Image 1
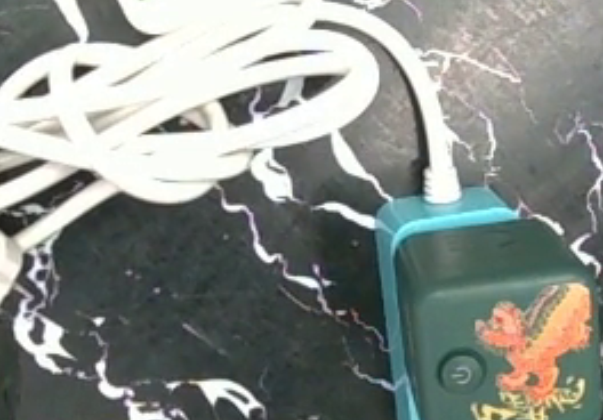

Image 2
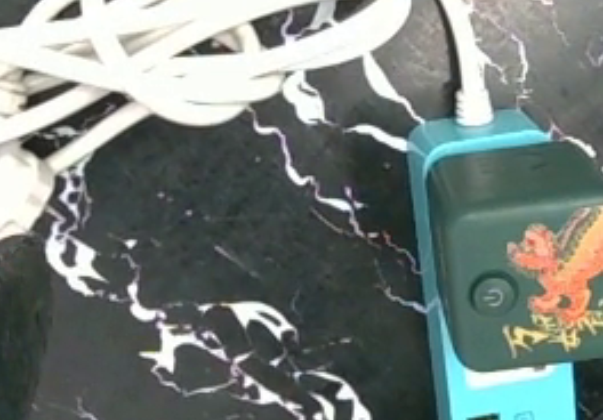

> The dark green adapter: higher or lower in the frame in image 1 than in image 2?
lower
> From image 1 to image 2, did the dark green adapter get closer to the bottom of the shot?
no
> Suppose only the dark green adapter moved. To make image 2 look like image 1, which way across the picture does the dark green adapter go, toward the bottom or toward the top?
toward the bottom
